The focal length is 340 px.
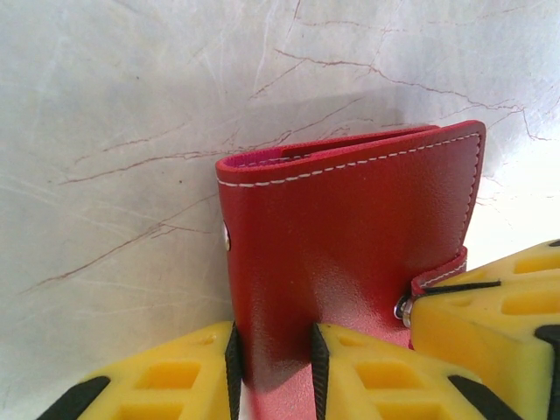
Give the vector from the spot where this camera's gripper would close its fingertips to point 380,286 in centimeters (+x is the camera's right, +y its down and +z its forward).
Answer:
(2.8, -1.5, 0.1)

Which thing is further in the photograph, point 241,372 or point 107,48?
point 241,372

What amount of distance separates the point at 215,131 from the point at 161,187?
0.055 feet

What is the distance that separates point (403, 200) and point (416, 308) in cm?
2.9

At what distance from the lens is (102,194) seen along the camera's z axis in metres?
0.068

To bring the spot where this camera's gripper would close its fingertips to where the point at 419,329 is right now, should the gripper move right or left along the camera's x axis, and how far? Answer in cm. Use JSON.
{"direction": "right", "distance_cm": 3.7}

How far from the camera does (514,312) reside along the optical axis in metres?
0.074

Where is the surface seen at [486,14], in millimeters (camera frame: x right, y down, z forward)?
(63, -59, 101)

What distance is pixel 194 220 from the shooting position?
79mm

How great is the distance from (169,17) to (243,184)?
3.4cm

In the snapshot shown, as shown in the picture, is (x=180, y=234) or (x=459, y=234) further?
(x=459, y=234)

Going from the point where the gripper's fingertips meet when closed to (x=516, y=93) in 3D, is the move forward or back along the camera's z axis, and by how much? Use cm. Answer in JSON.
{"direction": "forward", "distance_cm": 2.8}

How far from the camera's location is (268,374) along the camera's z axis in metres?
0.086

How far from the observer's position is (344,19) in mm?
80

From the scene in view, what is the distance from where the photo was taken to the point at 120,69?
0.062 m

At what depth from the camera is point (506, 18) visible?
10.6 cm

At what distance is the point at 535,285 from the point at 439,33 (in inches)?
2.75

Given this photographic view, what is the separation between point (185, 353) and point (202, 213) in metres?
0.031

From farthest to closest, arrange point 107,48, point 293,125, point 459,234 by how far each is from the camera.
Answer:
point 459,234
point 293,125
point 107,48

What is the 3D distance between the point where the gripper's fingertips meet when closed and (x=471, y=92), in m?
0.098

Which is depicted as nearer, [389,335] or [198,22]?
[198,22]

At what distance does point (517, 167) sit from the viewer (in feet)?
0.455

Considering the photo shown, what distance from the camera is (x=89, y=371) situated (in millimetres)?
80

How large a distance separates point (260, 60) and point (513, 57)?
3.69 inches

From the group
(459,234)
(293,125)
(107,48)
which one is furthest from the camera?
(459,234)

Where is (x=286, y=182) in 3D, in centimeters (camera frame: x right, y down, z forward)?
(0.2, -0.6, 6.8)

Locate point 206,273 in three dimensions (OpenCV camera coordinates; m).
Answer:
(-0.017, 0.016, 0.086)
